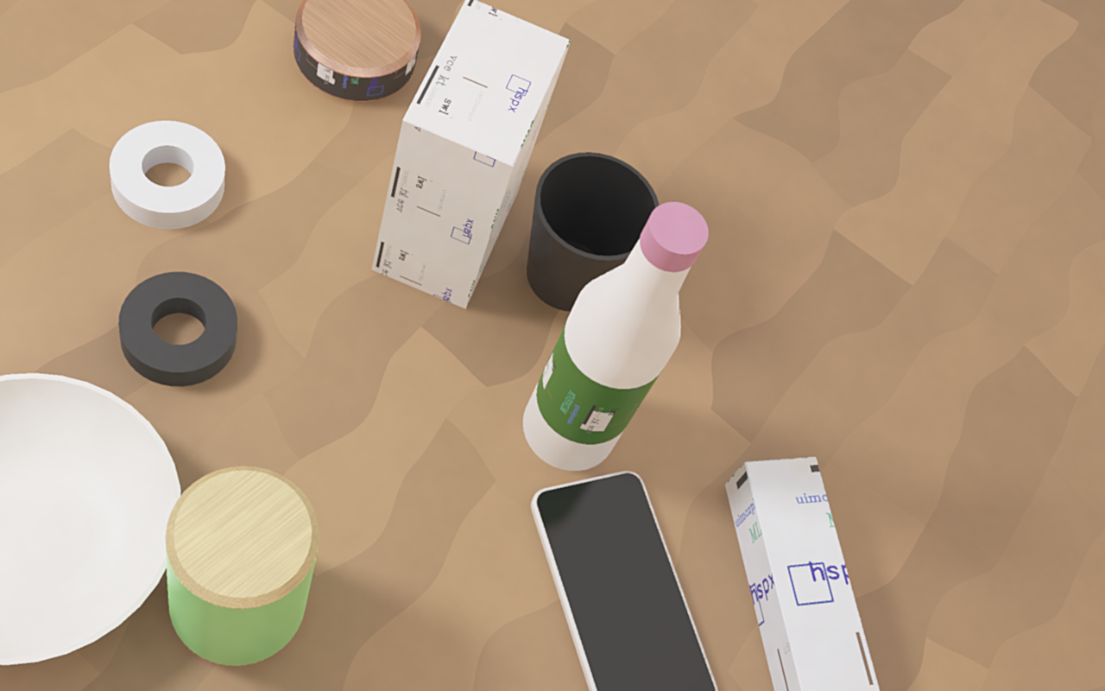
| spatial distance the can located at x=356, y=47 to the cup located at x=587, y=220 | 7.7 in |
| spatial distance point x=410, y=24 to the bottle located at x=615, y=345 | 13.3 in |
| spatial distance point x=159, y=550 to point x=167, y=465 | 1.8 in |
